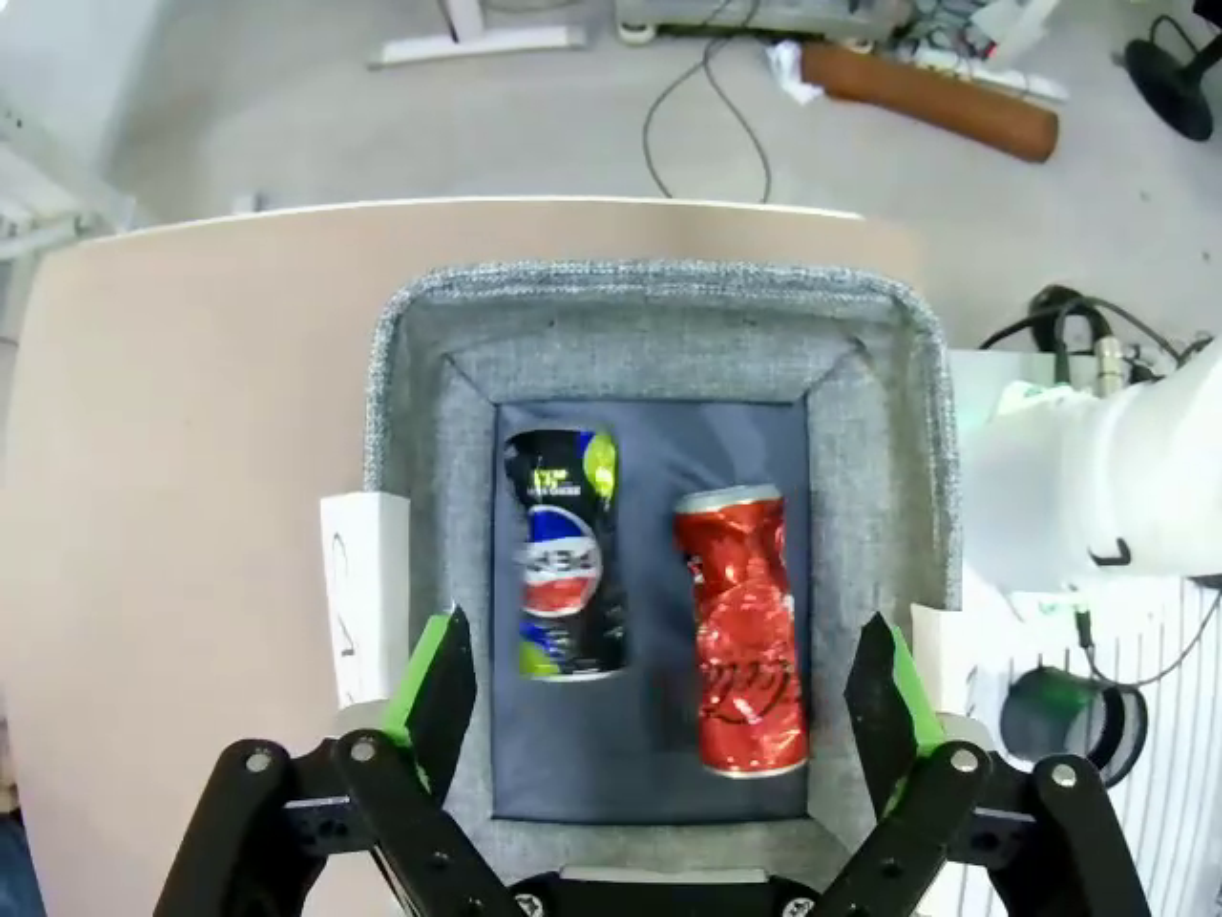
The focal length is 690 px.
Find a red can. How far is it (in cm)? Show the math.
Position in the image: (728, 530)
Endpoints: (698, 637), (793, 627)
Span in the image = sqrt((793 - 698)^2 + (637 - 627)^2) = 96 px
Physical span ≈ 4.3 cm
Depth = focal length * physical span / span in the image = 690 * 4.3 / 96 = 30.9 cm
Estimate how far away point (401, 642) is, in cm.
25.8
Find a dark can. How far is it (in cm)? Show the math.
Position in the image: (562, 469)
Endpoints: (559, 431), (572, 679)
Span in the image = sqrt((572 - 559)^2 + (679 - 431)^2) = 248 px
Physical span ≈ 10.4 cm
Depth = focal length * physical span / span in the image = 690 * 10.4 / 248 = 28.9 cm
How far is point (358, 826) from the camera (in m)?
0.094
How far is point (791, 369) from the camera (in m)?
0.334
